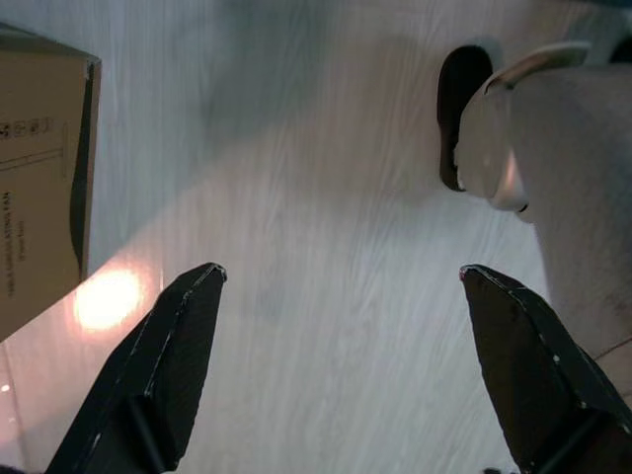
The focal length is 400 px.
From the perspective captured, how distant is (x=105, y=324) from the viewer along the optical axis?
76.3cm

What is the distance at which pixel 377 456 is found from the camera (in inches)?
32.65

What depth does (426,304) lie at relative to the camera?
0.67 m

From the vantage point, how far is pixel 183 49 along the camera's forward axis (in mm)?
545

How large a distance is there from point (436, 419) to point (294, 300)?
377mm

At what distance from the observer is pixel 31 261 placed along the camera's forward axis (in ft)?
1.88

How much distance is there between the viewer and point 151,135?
0.60 metres

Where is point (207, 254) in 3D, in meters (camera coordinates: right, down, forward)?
(-0.192, 0.033, 0.682)

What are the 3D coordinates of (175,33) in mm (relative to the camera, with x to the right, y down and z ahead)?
(-196, -274, 536)

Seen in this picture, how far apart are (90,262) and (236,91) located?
16.39 inches

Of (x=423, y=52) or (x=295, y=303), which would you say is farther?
(x=295, y=303)

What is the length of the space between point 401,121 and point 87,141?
46.5 centimetres

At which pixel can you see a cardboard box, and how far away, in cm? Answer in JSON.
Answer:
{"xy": [39, 168], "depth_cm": 52.5}

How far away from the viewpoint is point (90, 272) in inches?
28.37

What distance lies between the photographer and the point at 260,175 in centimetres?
61.2

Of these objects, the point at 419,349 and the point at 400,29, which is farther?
the point at 419,349

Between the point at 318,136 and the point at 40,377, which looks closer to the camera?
the point at 318,136

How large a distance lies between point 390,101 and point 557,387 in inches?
20.87
